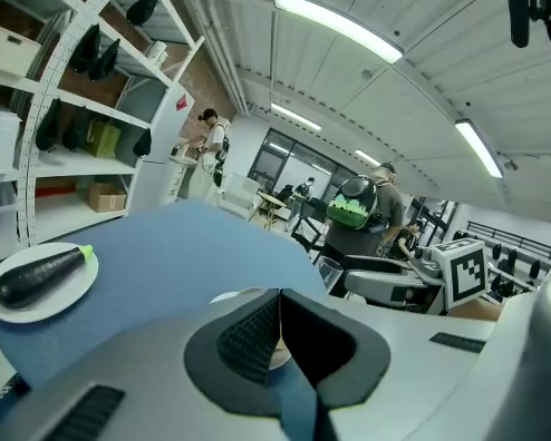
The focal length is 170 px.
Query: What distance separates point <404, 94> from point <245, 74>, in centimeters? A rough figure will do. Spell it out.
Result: Two hundred eighty-one centimetres.
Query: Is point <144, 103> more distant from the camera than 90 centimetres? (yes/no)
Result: Yes.
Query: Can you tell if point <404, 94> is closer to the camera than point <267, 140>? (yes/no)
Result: Yes.
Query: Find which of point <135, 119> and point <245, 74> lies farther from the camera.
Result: Point <245, 74>.
